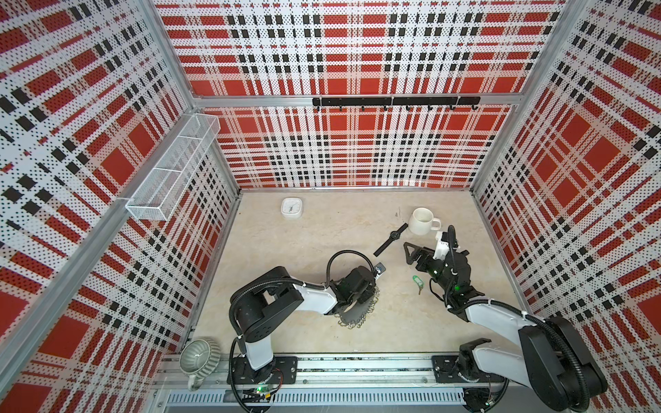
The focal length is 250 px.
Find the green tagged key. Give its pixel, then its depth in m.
(418, 281), 0.931 m
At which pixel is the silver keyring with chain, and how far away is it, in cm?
(351, 320), 83.8 cm
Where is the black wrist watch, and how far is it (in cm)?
(394, 235), 106.5 cm
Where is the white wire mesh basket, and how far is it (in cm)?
(153, 200), 69.0 cm
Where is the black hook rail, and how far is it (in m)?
(386, 102), 0.916 m
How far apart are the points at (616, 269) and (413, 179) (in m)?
0.793
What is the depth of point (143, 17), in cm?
72.0
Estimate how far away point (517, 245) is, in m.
0.982
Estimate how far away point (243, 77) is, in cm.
87.7
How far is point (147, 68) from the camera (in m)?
0.740
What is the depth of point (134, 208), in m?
0.628
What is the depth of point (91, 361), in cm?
56.1
